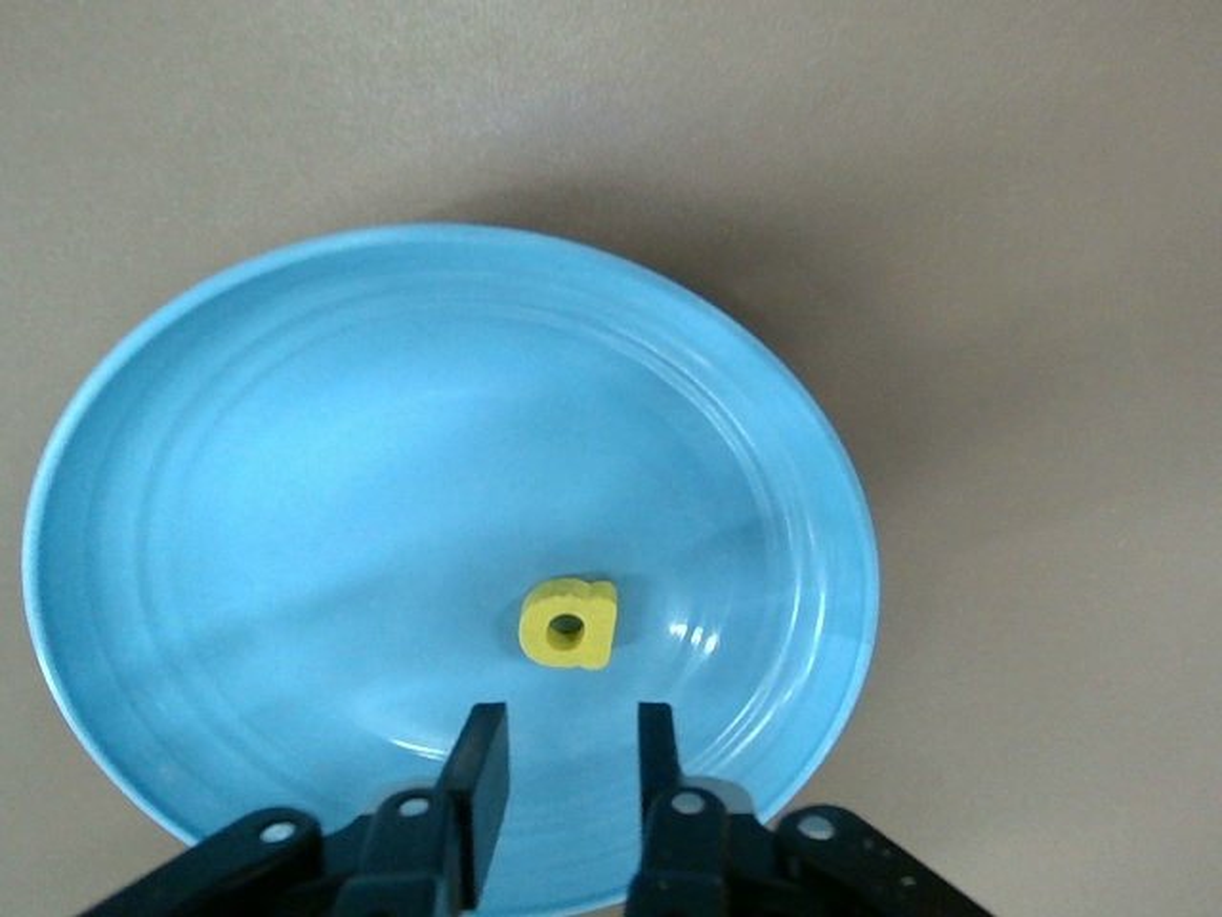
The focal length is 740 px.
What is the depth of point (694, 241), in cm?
16.7
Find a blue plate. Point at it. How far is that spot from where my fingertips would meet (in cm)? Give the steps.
Where the fingertips would meet: at (570, 746), depth ≈ 16.4 cm
Blue plate: at (308, 491), depth ≈ 17.9 cm
Ahead = object depth − fingertip depth = 17.9 − 16.4 = 1.5 cm
Right of the fingertips ≈ -6.5 cm
Down from the fingertips ≈ -5.6 cm
Straight-line distance = √(ahead² + right² + down²) = √(1.5² + (-6.5)² + (-5.6)²) = 8.7 cm
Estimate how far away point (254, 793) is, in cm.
20.1
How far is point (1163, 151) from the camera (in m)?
0.166
